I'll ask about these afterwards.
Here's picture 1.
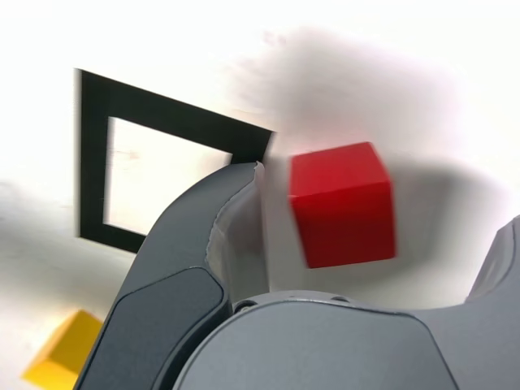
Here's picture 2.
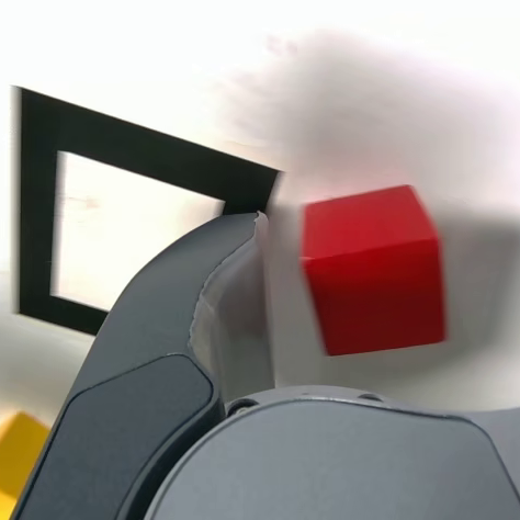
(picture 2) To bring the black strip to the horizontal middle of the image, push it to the right.
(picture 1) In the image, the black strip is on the left.
